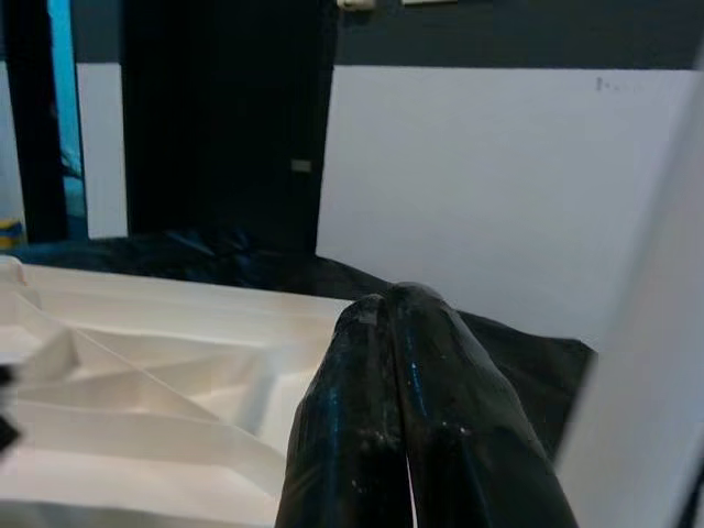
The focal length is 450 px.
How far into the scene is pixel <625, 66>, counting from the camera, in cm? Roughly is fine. approx. 53 cm
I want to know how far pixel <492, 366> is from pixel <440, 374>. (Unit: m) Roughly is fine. approx. 0.01 m
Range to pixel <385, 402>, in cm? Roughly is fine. approx. 6 cm
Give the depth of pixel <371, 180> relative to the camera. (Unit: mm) approx. 791 mm
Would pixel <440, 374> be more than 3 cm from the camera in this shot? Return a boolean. true
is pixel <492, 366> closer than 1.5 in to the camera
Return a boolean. false
